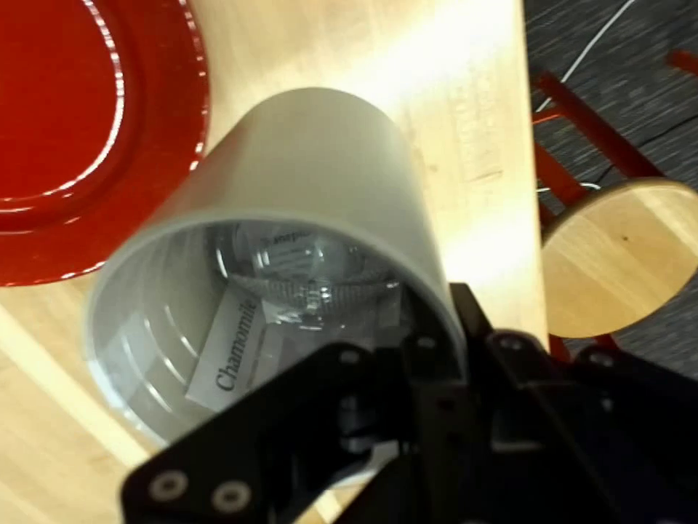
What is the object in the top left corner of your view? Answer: It is a shiny red plate.
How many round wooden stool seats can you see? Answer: I can see one round wooden stool seat.
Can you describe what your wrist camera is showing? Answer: A light grey cup is tilted in front of my black gripper, with a tea packet and some clear items inside it. It is over a light wooden table that also has a shiny red plate on it. Beyond the table's edge there is a dark floor and a stool with a round wooden seat and red legs.
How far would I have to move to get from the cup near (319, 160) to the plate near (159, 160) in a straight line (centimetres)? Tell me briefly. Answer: The distance from the cup near (319, 160) to the plate near (159, 160) is 19.7 centimetres.
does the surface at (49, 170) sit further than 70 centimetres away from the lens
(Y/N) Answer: N.
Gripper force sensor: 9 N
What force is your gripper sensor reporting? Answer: 9 N
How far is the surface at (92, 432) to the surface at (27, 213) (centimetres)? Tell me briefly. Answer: The distance of the surface at (92, 432) from the surface at (27, 213) is about 22.7 centimetres.
